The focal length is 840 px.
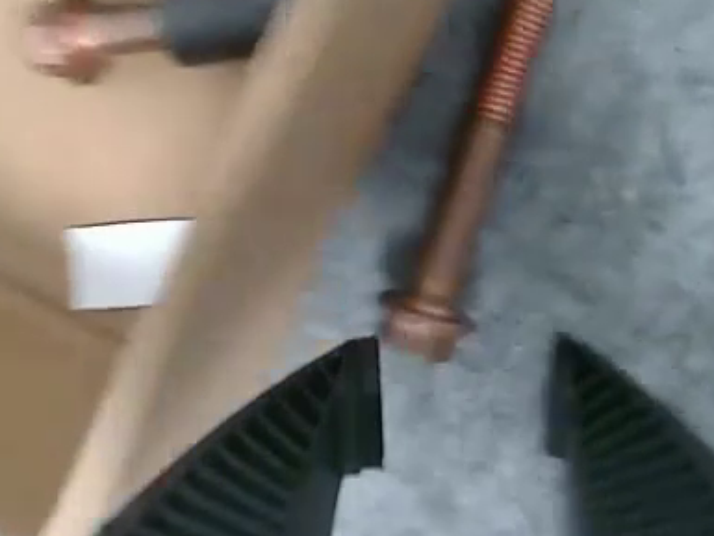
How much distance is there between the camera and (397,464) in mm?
181

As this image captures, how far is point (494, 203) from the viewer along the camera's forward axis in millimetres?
168

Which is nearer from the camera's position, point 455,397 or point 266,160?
point 266,160

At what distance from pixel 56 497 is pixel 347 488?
66 millimetres

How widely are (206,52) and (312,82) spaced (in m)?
0.060

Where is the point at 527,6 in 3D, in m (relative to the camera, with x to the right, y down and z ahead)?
(0.032, -0.049, 0.154)

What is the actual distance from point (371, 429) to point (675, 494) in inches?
1.77

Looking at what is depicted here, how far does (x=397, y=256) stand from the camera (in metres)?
0.175

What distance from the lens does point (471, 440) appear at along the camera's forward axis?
17.6cm

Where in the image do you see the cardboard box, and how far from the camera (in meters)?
[306, 145], 0.127 meters

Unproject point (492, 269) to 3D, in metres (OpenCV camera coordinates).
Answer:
(0.028, 0.000, 0.170)

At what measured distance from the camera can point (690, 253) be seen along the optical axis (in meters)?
0.159

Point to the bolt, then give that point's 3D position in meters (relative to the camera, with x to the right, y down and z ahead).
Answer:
(470, 177), at (0.022, -0.017, 0.158)

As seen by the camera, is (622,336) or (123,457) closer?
(123,457)

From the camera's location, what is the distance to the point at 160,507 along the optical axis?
9.7 cm

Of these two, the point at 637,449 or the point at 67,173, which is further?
the point at 67,173

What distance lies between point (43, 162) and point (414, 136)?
3.24 inches

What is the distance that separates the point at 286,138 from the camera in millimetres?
117

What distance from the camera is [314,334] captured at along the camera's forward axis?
18.2 cm
